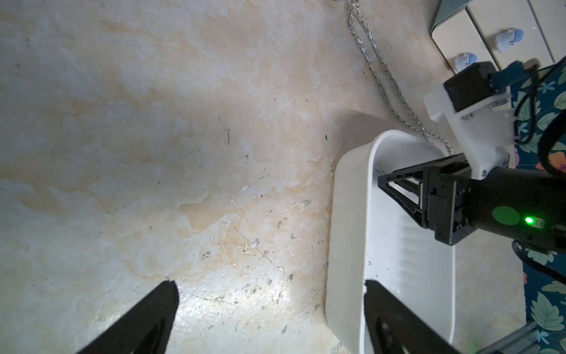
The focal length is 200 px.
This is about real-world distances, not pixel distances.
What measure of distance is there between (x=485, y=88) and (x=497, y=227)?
105 millimetres

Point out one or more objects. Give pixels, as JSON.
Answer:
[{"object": "chain", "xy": [382, 73]}]

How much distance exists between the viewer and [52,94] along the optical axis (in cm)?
15.1

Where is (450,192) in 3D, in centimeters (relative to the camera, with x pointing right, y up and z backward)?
(15.4, -1.3, -17.2)

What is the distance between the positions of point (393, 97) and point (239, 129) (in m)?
0.270

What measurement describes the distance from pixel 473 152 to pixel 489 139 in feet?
0.066

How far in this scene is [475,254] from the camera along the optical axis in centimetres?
40.0

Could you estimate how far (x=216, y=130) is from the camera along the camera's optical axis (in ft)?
0.658

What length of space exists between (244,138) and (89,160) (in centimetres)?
13.0

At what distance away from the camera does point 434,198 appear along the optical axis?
0.186m

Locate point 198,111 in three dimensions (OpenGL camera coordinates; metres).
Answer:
(-0.075, 0.061, -0.195)

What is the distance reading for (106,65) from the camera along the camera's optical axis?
0.546 ft

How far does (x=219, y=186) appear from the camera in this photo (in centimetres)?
19.8

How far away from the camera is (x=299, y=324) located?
0.735 feet

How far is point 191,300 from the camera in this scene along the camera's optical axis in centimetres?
18.1

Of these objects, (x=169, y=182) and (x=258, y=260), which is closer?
(x=169, y=182)

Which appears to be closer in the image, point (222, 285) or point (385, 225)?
point (222, 285)

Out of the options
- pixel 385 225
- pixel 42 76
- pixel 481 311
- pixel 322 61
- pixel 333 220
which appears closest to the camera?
pixel 42 76
